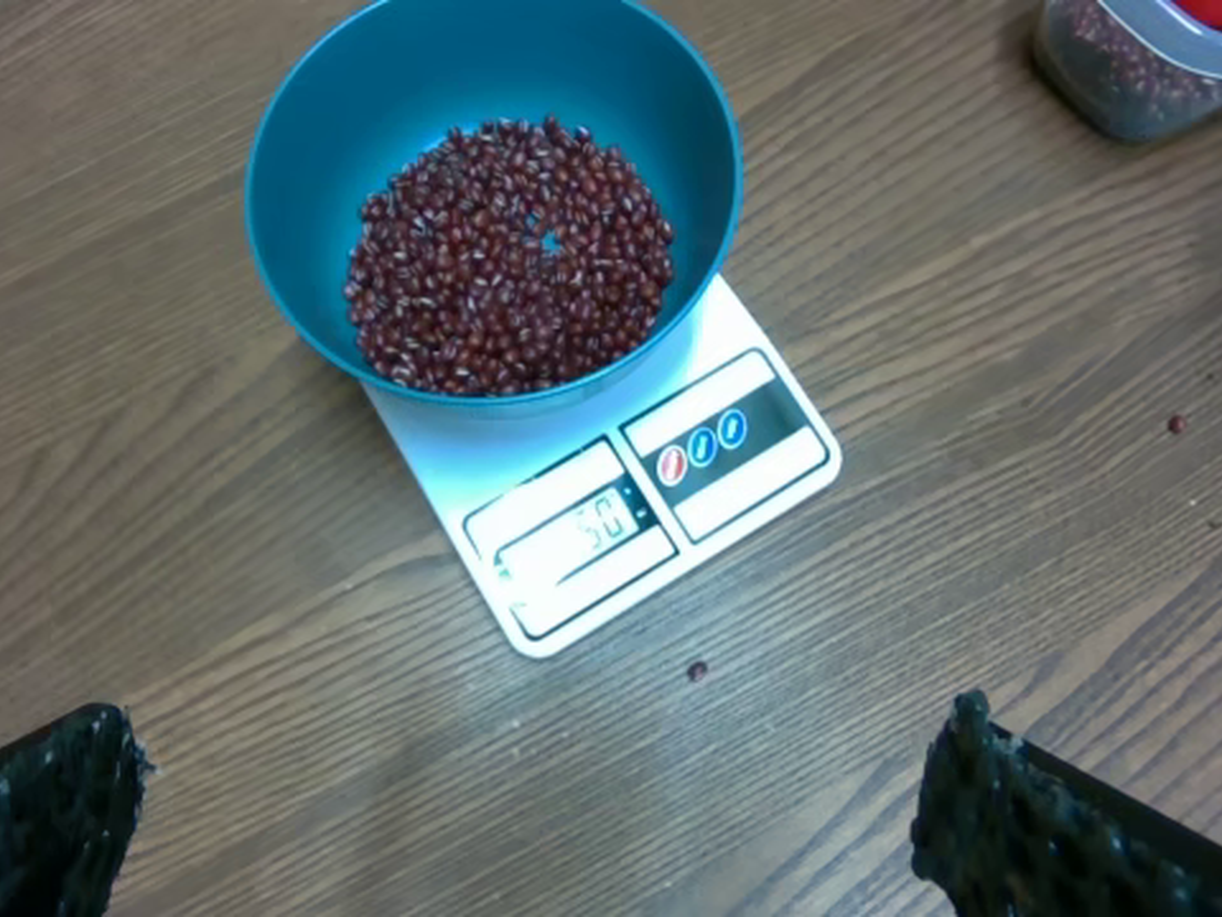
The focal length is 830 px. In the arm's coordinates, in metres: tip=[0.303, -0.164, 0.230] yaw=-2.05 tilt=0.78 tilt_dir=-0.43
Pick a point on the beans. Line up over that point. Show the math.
Beans: pixel (507, 255)
Going straight down, the gripper lands at: (569, 741)
Gap right in the picture ≈ -0.022 m
Gap up in the picture ≈ 0.179 m
Picture right, in the arm's axes = (cos(yaw), sin(yaw)) = (cos(-2.05), sin(-2.05)) = (-0.461, -0.887)
Picture up, in the arm's axes = (-sin(yaw), cos(yaw)) = (0.887, -0.461)
Move = gap right × picture right + gap up × picture up = -0.022 × (-0.461, -0.887) + 0.179 × (0.887, -0.461) = (0.169, -0.063) m
Goal = tip + move = (0.303, -0.164) + (0.169, -0.063) = (0.472, -0.227) m
Distance to move = √(0.169² + (-0.063)²) = 0.180 m
Already lined up (within 0.02 m)? 0.180 ≥ 0.02, so no
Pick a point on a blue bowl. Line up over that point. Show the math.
Blue bowl: pixel (291, 177)
Going straight down, the gripper lands at: (569, 741)
Gap right in the picture ≈ -0.098 m
Gap up in the picture ≈ 0.193 m
Picture right, in the arm's axes = (cos(yaw), sin(yaw)) = (cos(-2.05), sin(-2.05)) = (-0.461, -0.887)
Picture up, in the arm's axes = (-sin(yaw), cos(yaw)) = (0.887, -0.461)
Move = gap right × picture right + gap up × picture up = -0.098 × (-0.461, -0.887) + 0.193 × (0.887, -0.461) = (0.216, -0.002) m
Goal = tip + move = (0.303, -0.164) + (0.216, -0.002) = (0.519, -0.166) m
Distance to move = √(0.216² + (-0.002)²) = 0.216 m
Already lined up (within 0.02 m)? 0.216 ≥ 0.02, so no
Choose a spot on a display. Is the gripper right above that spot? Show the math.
Display: pixel (579, 531)
Going straight down, the gripper lands at: (569, 741)
Gap right in the picture ≈ 0.005 m
Gap up in the picture ≈ 0.078 m
Picture right, in the arm's axes = (cos(yaw), sin(yaw)) = (cos(-2.05), sin(-2.05)) = (-0.461, -0.887)
Picture up, in the arm's axes = (-sin(yaw), cos(yaw)) = (0.887, -0.461)
Move = gap right × picture right + gap up × picture up = 0.005 × (-0.461, -0.887) + 0.078 × (0.887, -0.461) = (0.067, -0.040) m
Goal = tip + move = (0.303, -0.164) + (0.067, -0.040) = (0.370, -0.204) m
Distance to move = √(0.067² + (-0.040)²) = 0.078 m
Lined up (within 0.02 m)? 0.078 ≥ 0.02, so no
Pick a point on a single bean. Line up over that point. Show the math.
Single bean: pixel (1179, 424)
Going straight down, the gripper lands at: (569, 741)
Gap right in the picture ≈ 0.255 m
Gap up in the picture ≈ 0.125 m
Picture right, in the arm's axes = (cos(yaw), sin(yaw)) = (cos(-2.05), sin(-2.05)) = (-0.461, -0.887)
Picture up, in the arm's axes = (-sin(yaw), cos(yaw)) = (0.887, -0.461)
Move = gap right × picture right + gap up × picture up = 0.255 × (-0.461, -0.887) + 0.125 × (0.887, -0.461) = (-0.007, -0.284) m
Goal = tip + move = (0.303, -0.164) + (-0.007, -0.284) = (0.296, -0.448) m
Distance to move = √((-0.007)² + (-0.284)²) = 0.284 m
Already lined up (within 0.02 m)? 0.284 ≥ 0.02, so no
